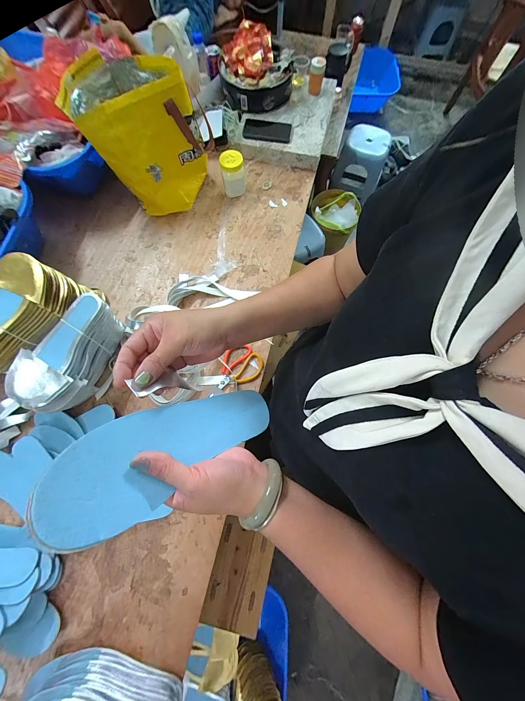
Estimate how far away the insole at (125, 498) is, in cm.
26.5
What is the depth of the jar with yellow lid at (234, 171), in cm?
81.1
